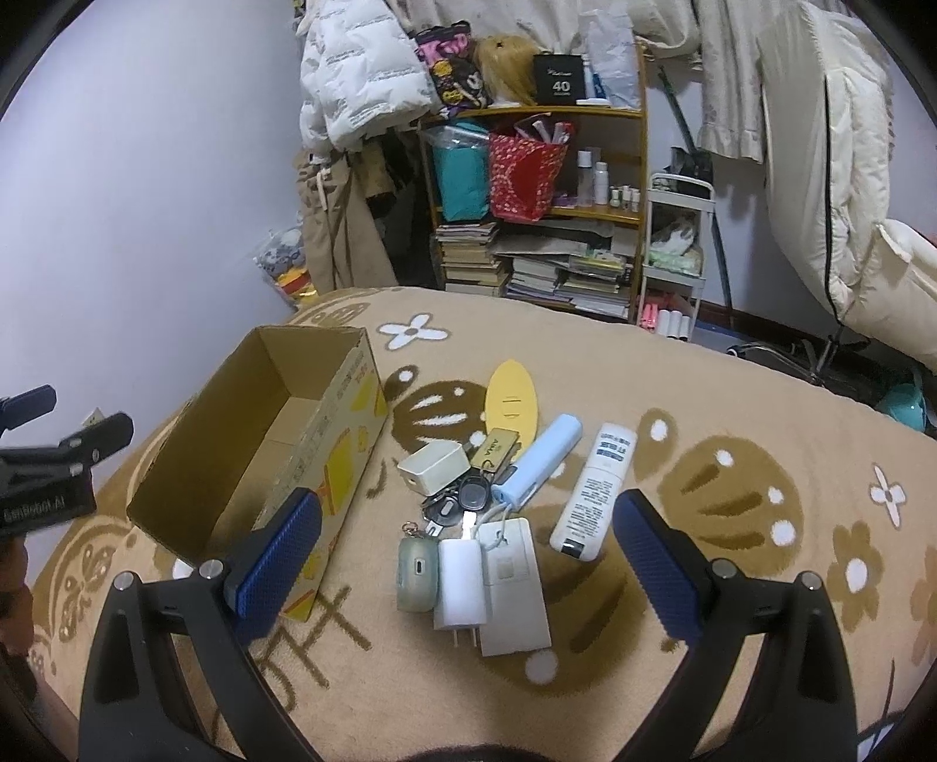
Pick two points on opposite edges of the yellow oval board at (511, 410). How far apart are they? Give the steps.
Actual size ≈ 5.8 cm
Edges: (484, 410), (538, 410)
Size in pixels = 538 − 484 = 54 px
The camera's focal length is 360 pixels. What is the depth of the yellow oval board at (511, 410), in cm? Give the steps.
Depth = focal length × actual size ÷ size in pixels = 360 × 5.8 ÷ 54 = 38.7 cm
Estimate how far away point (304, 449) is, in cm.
23.8
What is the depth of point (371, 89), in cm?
62.4
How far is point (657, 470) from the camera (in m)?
0.303
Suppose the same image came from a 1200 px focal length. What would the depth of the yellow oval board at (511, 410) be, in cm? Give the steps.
Depth = focal length × actual size ÷ size in pixels = 1200 × 5.8 ÷ 54 = 128.9 cm
